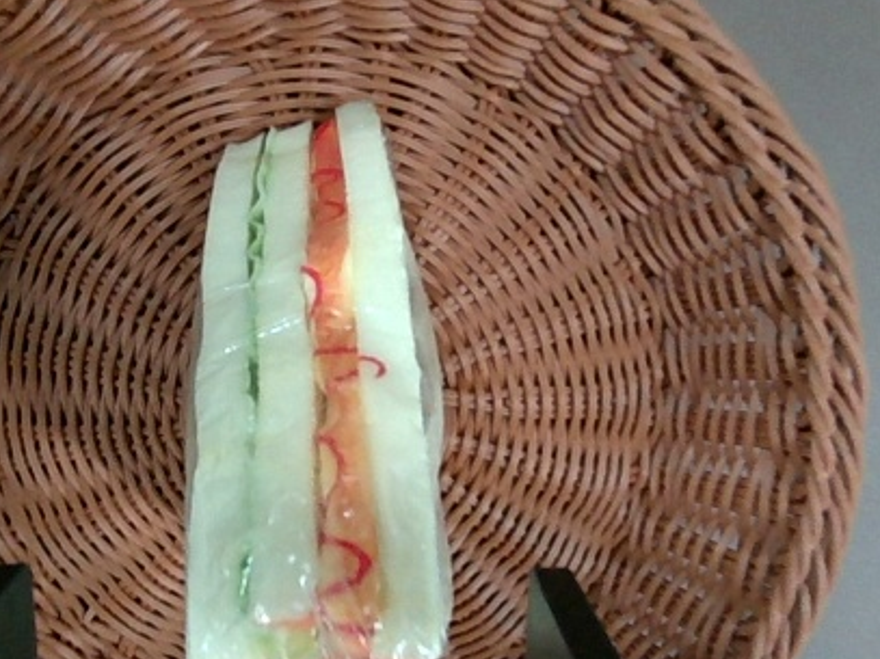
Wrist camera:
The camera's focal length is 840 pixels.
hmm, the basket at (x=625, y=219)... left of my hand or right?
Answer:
Right for the basket at (x=625, y=219).
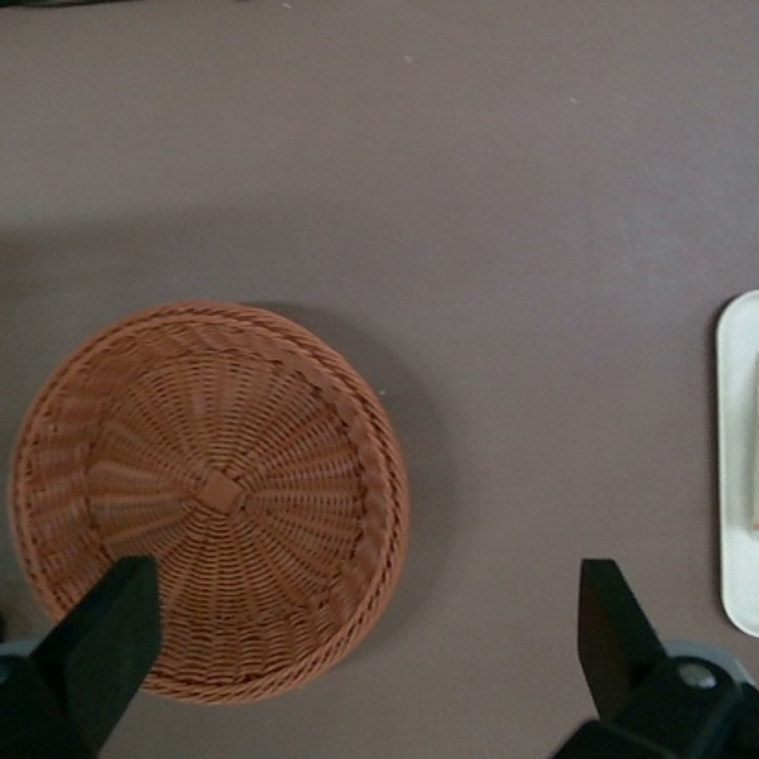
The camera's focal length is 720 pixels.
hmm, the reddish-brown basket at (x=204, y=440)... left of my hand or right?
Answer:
Left for the reddish-brown basket at (x=204, y=440).
